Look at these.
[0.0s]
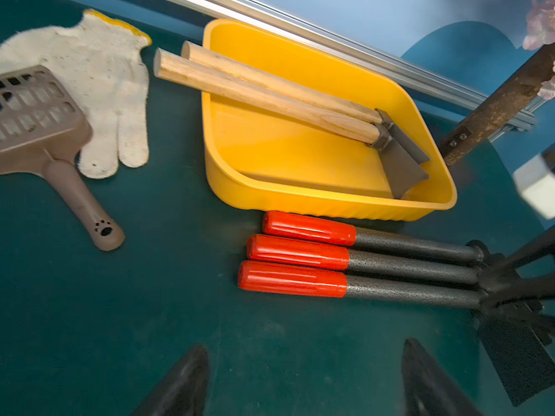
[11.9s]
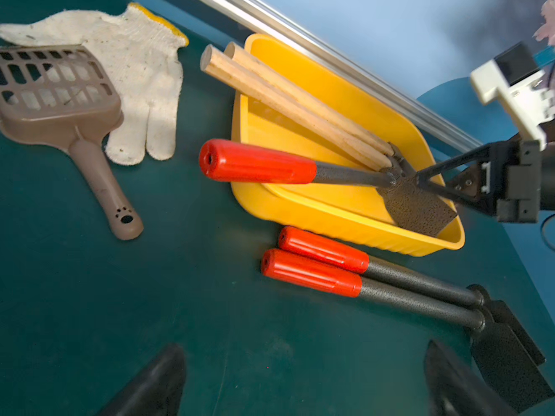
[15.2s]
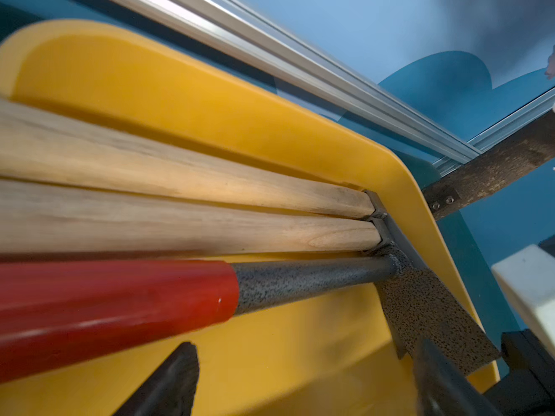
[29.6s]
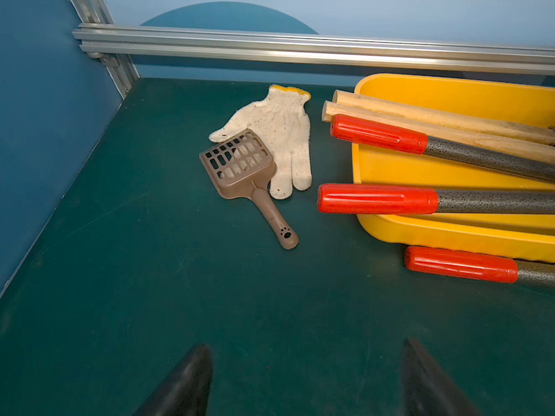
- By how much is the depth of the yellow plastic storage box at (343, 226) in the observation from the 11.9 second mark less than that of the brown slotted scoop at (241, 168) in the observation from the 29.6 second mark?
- 0.051 metres
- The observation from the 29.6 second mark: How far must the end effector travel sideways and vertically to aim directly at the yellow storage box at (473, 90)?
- right 0.248 metres, then up 0.019 metres
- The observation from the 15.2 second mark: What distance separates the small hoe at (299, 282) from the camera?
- approximately 0.158 metres
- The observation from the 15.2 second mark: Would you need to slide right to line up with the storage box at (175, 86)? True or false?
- false
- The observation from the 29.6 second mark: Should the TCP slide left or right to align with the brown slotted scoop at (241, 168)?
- left
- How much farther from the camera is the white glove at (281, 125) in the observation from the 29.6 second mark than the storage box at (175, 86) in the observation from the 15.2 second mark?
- 0.270 metres
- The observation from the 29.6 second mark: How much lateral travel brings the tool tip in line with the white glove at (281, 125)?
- left 0.035 metres
